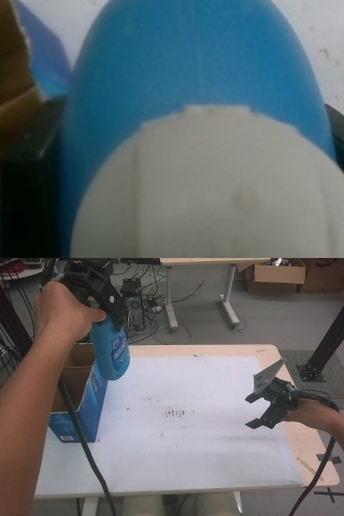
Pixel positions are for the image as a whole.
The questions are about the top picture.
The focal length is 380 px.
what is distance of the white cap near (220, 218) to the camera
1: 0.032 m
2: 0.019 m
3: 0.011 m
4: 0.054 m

4

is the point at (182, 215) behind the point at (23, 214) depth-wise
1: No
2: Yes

1

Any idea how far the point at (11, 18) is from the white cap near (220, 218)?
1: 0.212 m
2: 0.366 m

2

